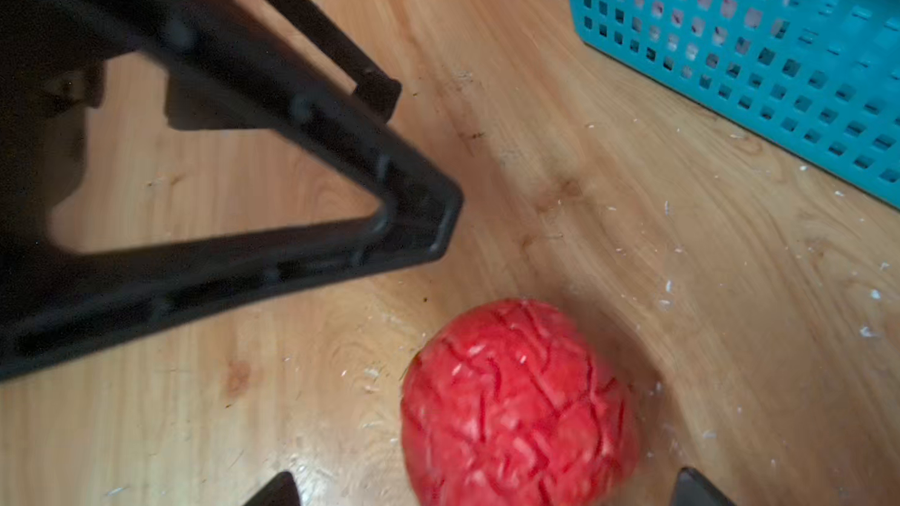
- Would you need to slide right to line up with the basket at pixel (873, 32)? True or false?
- True.
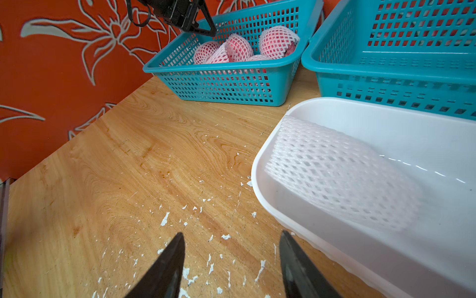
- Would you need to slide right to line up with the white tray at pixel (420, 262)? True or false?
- True.
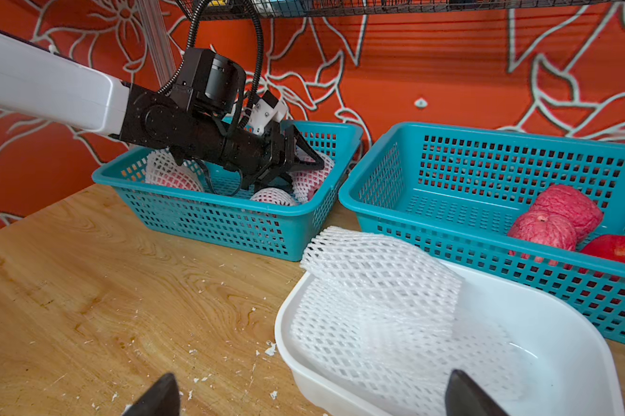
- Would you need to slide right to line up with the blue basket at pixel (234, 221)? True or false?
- False.
